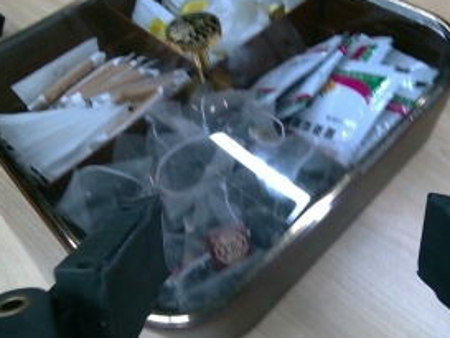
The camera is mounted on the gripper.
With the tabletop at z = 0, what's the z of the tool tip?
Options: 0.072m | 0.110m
0.110m

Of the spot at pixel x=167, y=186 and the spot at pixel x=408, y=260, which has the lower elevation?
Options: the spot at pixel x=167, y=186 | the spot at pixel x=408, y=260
the spot at pixel x=408, y=260

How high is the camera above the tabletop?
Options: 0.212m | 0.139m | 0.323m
0.212m

